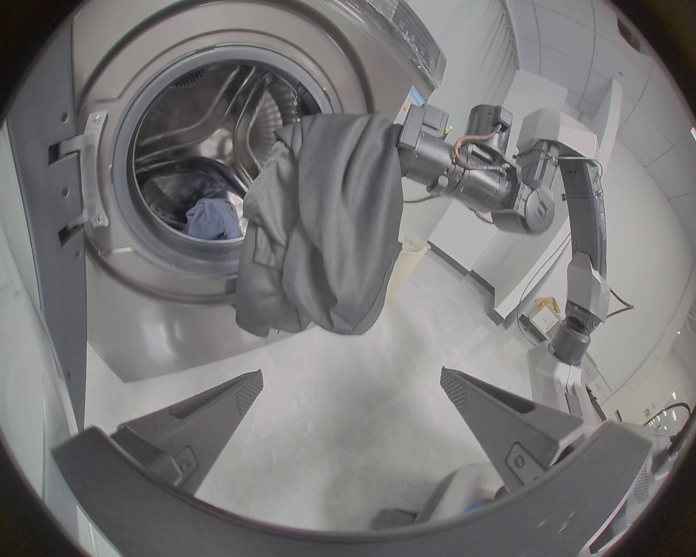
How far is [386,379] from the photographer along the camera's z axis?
0.603 meters

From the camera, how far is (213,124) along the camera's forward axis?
29.5 centimetres

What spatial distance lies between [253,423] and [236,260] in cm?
37.8

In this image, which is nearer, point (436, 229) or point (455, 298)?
point (455, 298)

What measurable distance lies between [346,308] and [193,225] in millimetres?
349

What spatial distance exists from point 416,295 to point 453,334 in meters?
0.340

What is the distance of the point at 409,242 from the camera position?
0.959 m

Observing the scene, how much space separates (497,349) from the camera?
1.090 metres

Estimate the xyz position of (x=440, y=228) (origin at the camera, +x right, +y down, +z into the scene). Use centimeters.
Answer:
(116.9, -61.4, 217.9)

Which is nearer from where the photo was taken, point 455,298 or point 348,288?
point 348,288

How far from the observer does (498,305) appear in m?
1.401

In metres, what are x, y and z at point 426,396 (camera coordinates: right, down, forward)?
(0.293, 0.448, 0.599)

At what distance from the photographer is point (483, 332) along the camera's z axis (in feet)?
3.881

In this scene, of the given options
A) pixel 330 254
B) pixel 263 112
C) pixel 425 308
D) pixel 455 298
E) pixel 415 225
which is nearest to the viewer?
pixel 330 254

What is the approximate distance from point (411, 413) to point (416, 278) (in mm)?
1048

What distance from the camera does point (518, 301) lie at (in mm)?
1282

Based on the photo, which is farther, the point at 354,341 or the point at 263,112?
the point at 354,341

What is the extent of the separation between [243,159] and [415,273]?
1384mm

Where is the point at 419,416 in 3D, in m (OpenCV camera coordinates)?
(0.242, 0.474, 0.521)

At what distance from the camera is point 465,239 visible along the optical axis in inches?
79.49

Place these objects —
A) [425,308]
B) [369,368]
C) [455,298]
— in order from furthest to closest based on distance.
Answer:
[455,298] → [425,308] → [369,368]

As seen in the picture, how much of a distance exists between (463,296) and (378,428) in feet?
5.020

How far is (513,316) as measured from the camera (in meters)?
1.344
